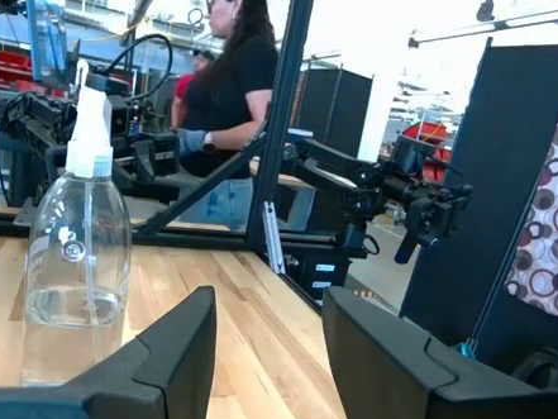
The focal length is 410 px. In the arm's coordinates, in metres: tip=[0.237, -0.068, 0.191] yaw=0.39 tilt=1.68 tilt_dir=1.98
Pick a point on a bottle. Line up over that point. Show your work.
Bottle: at (80, 251)
Spot straight below the gripper: below the image
Error right in the image ≈ -0.112 m
Error up in the image ≈ 0.177 m
Image right, in the arm's axes = (cos(yaw), sin(yaw)) = (cos(0.39), sin(0.39)) = (0.925, 0.380)
Image up, in the arm's axes = (-sin(yaw), cos(yaw)) = (-0.380, 0.925)
Move = error right × image right + error up × image up = -0.112 × (0.925, 0.380) + 0.177 × (-0.380, 0.925) = (-0.171, 0.121) m
Goal = tip + move = (0.237, -0.068) + (-0.171, 0.121) = (0.066, 0.053) m
Length of the move = √((-0.171)² + 0.121²) = 0.209 m
Lined up already (within 0.02 m)? 0.209 ≥ 0.02, so no
